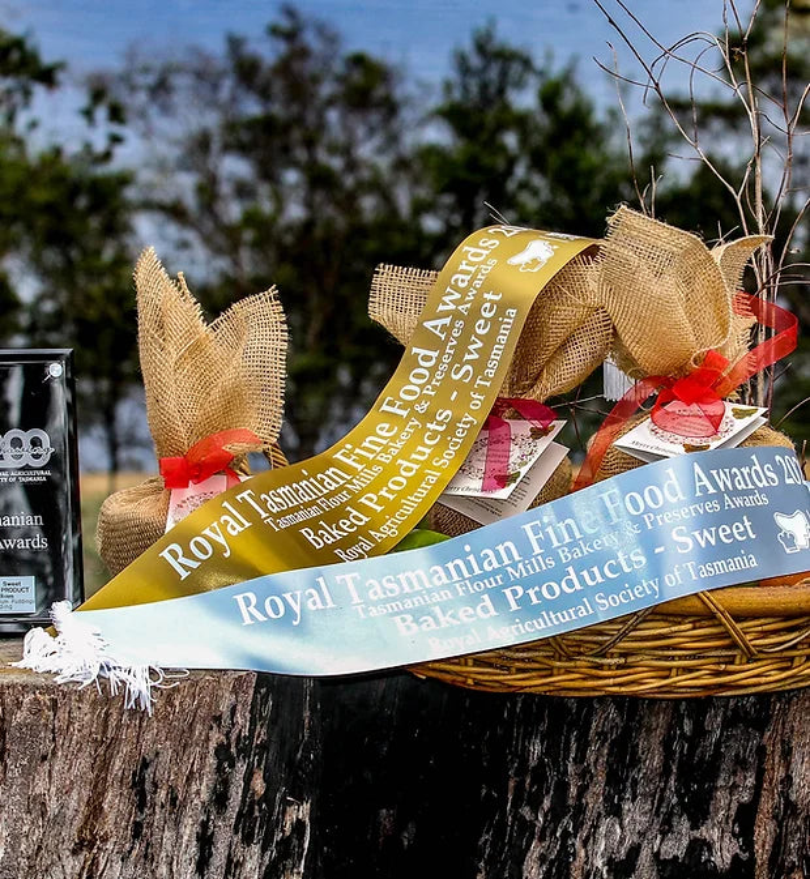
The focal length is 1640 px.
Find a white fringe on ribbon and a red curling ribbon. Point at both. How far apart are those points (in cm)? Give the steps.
White fringe on ribbon: at (89, 660), depth: about 101.0 cm
Red curling ribbon: at (700, 383), depth: about 111.8 cm
Gap in the image plane: about 43.3 cm
Depth gap = 111.8 - 101.0 = 10.8 cm
Distance = sqrt(gap in the image plane^2 + depth gap^2) = sqrt(43.3^2 + 10.8^2) = 44.6 cm
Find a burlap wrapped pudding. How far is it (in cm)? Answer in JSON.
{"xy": [196, 395], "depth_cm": 115.8}
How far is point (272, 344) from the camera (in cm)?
117.1
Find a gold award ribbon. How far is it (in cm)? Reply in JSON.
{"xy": [375, 448], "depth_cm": 116.8}
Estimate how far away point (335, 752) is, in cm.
114.7
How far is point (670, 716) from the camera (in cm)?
109.9
